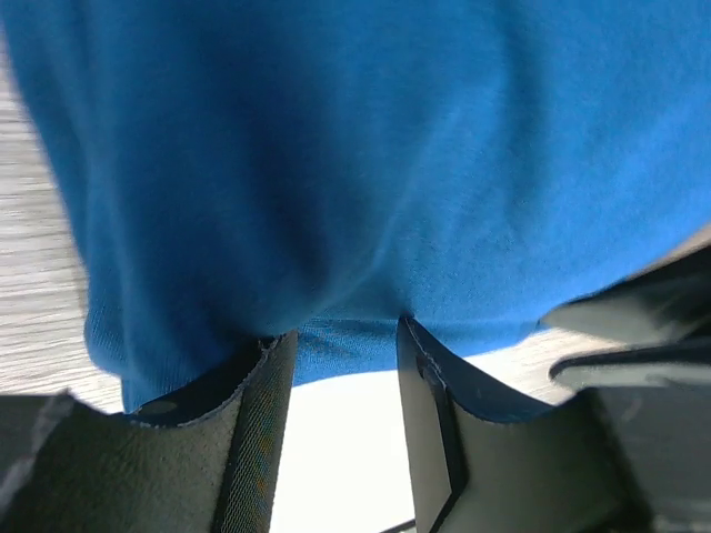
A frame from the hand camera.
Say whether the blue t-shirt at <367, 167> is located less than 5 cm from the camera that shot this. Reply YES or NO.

NO

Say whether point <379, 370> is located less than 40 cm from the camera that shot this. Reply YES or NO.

YES

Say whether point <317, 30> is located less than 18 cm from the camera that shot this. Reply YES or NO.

YES

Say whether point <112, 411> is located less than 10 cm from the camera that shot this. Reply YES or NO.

NO

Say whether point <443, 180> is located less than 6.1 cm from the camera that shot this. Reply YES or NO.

NO

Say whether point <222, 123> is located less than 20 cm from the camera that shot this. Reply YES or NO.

YES

